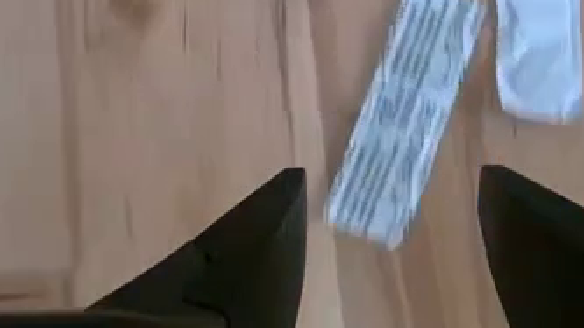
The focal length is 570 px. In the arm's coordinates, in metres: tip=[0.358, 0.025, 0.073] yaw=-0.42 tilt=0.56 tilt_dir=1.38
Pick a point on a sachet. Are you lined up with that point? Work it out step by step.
Sachet: pixel (405, 111)
Spot straight below the gripper: (414, 190)
Gap right in the image ~ -0.002 m
Gap up in the image ~ 0.026 m
Image right, in the arm's axes = (cos(yaw), sin(yaw)) = (cos(-0.42), sin(-0.42)) = (0.913, -0.408)
Image up, in the arm's axes = (-sin(yaw), cos(yaw)) = (0.408, 0.913)
Move = gap right * image right + gap up * image up = -0.002 * (0.913, -0.408) + 0.026 * (0.408, 0.913) = (0.009, 0.025) m
Goal = tip + move = (0.358, 0.025) + (0.009, 0.025) = (0.367, 0.050) m
Length of the move = sqrt(0.009**2 + 0.025**2) = 0.027 m
Lined up (within 0.02 m)? 0.027 >= 0.02, so no
